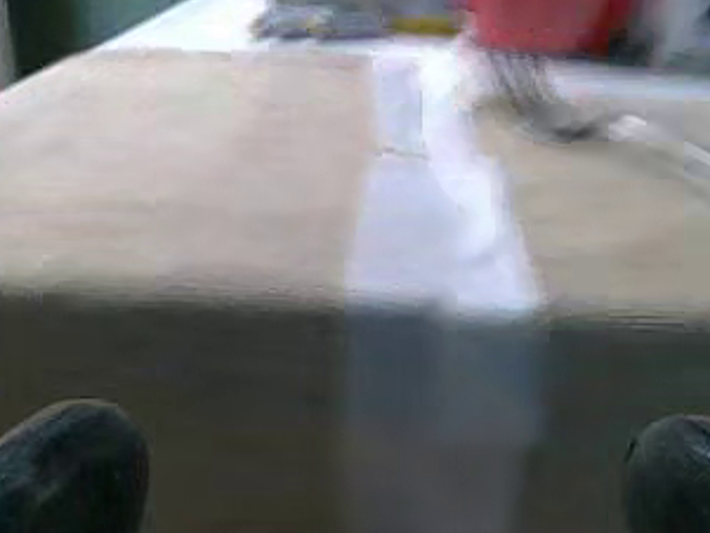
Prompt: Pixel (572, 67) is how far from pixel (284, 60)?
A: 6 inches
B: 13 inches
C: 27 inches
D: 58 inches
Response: A

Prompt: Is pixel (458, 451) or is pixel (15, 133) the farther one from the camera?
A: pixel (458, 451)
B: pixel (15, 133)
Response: B

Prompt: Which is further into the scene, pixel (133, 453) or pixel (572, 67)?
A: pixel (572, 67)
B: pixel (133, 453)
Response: A

